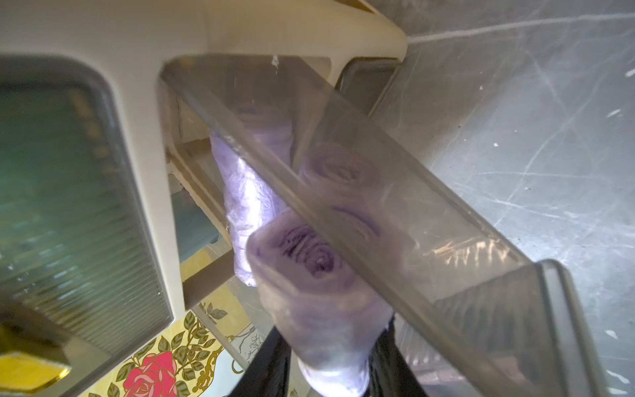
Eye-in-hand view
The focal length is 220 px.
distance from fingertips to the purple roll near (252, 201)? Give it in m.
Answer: 0.064 m.
